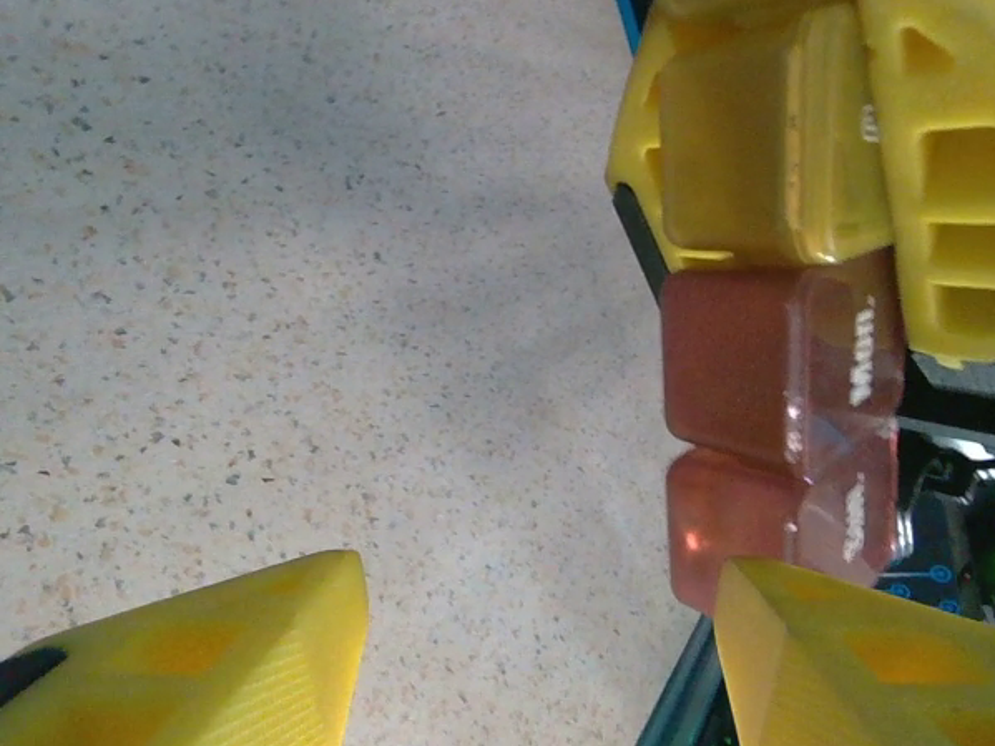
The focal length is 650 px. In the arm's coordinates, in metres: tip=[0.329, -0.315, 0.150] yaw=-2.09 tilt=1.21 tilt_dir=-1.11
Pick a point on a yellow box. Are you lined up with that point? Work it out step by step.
Yellow box: at (769, 140)
Spot straight below the gripper: (103, 604)
Offset right in the image ≈ -0.017 m, after correcting for the viewing angle (in raw pixels, the point is right of the landing spot)
Offset up in the image ≈ 0.047 m
Image right, in the arm's axes = (cos(yaw), sin(yaw)) = (cos(-2.09), sin(-2.09)) = (-0.496, -0.868)
Image up, in the arm's axes = (-sin(yaw), cos(yaw)) = (0.868, -0.496)
Move = offset right × image right + offset up × image up = -0.017 × (-0.496, -0.868) + 0.047 × (0.868, -0.496) = (0.049, -0.009) m
Goal = tip + move = (0.329, -0.315) + (0.049, -0.009) = (0.378, -0.324) m
Distance to move = √(0.049² + (-0.009)²) = 0.050 m
Lined up (within 0.02 m)? 0.050 ≥ 0.02, so no
